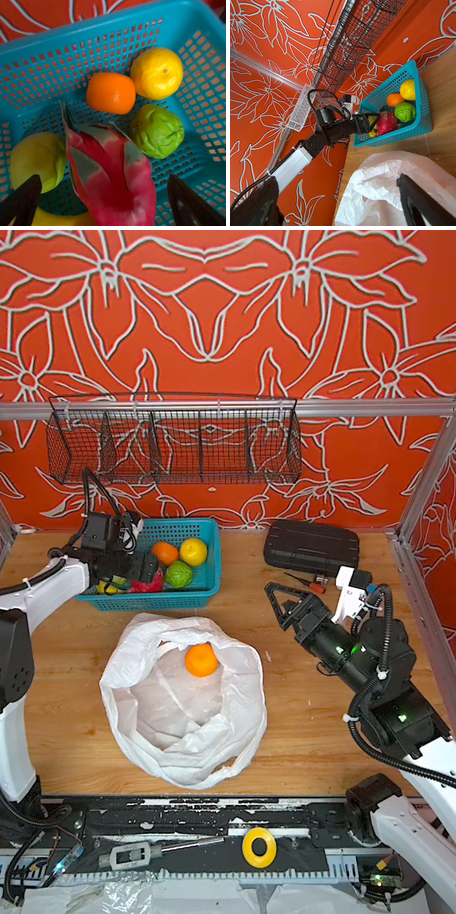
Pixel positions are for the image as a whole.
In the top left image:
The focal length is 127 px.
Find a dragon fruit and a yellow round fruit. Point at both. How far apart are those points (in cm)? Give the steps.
Dragon fruit: at (107, 170), depth ≈ 12.6 cm
Yellow round fruit: at (156, 73), depth ≈ 17.4 cm
Difference in the image plane ≈ 12.3 cm
Depth difference = 17.4 − 12.6 = 4.8 cm
Total distance = √(difference in the image plane² + depth difference²) = √(12.3² + 4.8²) = 13.2 cm
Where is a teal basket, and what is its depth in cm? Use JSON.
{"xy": [56, 38], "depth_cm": 15.0}
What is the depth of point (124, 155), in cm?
13.0
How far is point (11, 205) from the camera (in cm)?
6.7
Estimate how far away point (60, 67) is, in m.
0.181
